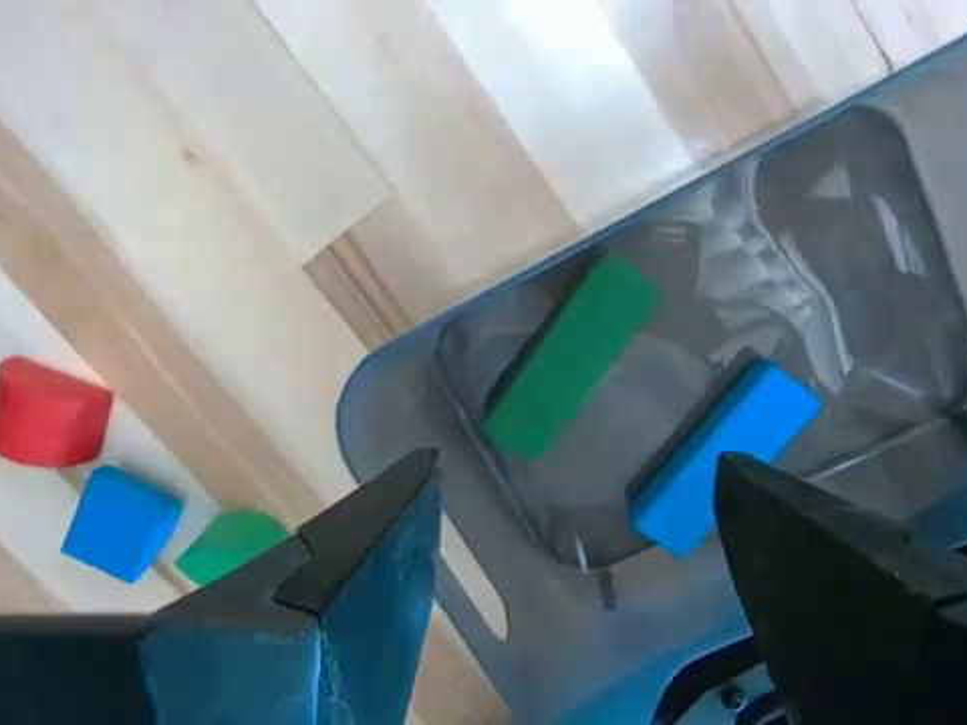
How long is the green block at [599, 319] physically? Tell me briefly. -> It's about 7.8 centimetres long.
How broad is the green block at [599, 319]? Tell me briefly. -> 2.6 centimetres
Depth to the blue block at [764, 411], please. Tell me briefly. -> Roughly 22.2 centimetres from the viewpoint.
